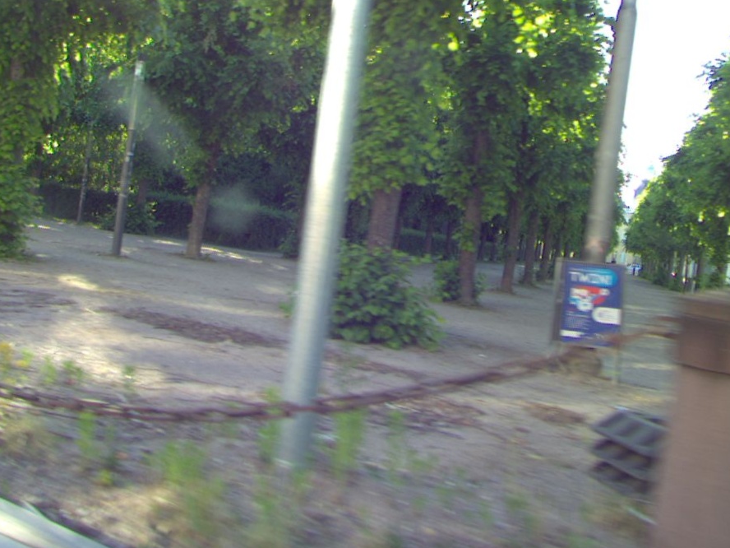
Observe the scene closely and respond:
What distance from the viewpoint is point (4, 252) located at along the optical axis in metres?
12.6

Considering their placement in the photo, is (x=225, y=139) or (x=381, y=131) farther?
(x=225, y=139)

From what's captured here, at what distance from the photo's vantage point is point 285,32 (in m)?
11.6

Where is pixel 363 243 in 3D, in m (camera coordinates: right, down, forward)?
(-0.02, -0.38, 10.22)

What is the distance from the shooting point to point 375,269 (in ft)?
31.9

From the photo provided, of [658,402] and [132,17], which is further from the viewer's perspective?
[132,17]

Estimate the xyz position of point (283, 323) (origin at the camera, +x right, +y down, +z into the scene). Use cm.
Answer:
(-102, 58, 1005)

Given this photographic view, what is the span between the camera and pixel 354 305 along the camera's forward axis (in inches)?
376

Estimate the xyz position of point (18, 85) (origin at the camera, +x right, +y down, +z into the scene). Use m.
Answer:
(-5.47, -2.86, 12.39)

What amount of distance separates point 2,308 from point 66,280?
3.34m

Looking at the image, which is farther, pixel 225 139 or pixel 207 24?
pixel 225 139

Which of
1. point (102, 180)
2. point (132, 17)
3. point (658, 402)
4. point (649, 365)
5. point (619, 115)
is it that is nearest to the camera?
point (658, 402)

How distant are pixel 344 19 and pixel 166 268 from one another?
485 inches

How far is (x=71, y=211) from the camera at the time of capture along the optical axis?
36.6 m

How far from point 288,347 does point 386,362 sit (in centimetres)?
103

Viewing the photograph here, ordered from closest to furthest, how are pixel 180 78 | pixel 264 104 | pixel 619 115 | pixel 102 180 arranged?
pixel 619 115 < pixel 180 78 < pixel 264 104 < pixel 102 180

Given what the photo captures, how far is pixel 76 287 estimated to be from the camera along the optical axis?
404 inches

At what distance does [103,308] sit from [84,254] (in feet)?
25.6

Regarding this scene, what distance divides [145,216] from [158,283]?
16.9 m

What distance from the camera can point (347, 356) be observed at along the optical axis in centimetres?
836

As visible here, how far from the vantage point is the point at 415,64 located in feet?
32.1

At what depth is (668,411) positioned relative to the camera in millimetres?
8018

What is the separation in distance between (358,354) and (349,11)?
5.38 m
